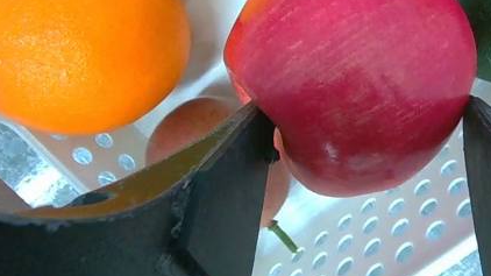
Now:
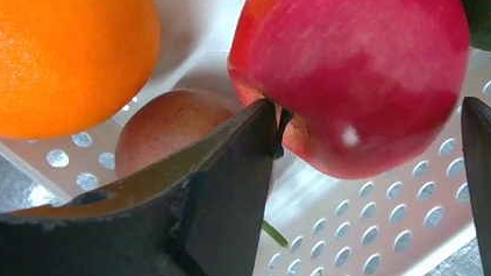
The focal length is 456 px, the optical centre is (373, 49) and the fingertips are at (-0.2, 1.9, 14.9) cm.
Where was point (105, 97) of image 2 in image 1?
[138, 99]
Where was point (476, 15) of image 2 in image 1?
[488, 49]
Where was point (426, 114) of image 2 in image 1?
[426, 131]
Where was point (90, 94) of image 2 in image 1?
[127, 96]
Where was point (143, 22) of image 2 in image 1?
[178, 32]
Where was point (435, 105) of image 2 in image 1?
[436, 121]
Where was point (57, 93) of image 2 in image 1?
[99, 92]
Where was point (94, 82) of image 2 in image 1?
[133, 84]
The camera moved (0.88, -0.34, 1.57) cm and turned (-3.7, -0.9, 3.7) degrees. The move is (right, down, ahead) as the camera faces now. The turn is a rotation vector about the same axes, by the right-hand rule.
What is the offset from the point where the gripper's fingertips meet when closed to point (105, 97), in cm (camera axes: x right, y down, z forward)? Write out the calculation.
Same point in image 1: (138, 99)
Lens distortion: small
Without the rotation = (138, 99) rotated by (3.7, 0.9, -3.7) degrees = (151, 84)
Disparity in x = 151 - 105 = 46 px
Pixels from centre = 151 - 373 = -222 px
Depth = (focal length * move right - pixels from centre * move ahead) / disparity = (456 * 0.88 - (-222) * 1.57) / 46 = (401.28 - (-348.54)) / 46 = 749.82 / 46 = 16.3 cm
Right of the camera = (x - centre x) * depth / focal length = (105 - 373) * 16.3 / 456 = -9.6 cm
Down from the camera = (y - centre y) * depth / focal length = (97 - 49) * 16.3 / 456 = 1.7 cm
Offset = (right, down, depth) - fingertips = (-9.6, 1.7, 16.3) - (-0.2, 1.9, 14.9) = (-9.4, -0.2, 1.4) cm
Is that point where the fingertips would close? no
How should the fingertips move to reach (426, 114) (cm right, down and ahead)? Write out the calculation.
Same point in image 1: (426, 131)
Lens distortion: small
Without the rotation = (426, 131) rotated by (3.7, 0.9, -3.7) degrees = (437, 97)
Disparity in y = 97 - 114 = -17 px
Pixels from centre = 97 - 49 = 48 px
Depth = (focal length * move down - pixels from centre * move ahead) / disparity = (456 * (-0.34) - 48 * 1.57) / (-17) = (-155.04 - 75.36) / (-17) = -230.4 / (-17) = 13.6 cm
Right of the camera = (x - centre x) * depth / focal length = (426 - 373) * 13.6 / 456 = 1.6 cm
Down from the camera = (y - centre y) * depth / focal length = (114 - 49) * 13.6 / 456 = 1.9 cm
Offset = (right, down, depth) - fingertips = (1.6, 1.9, 13.6) - (-0.2, 1.9, 14.9) = (1.8, 0.0, -1.3) cm
Is that point where the fingertips would close? maybe
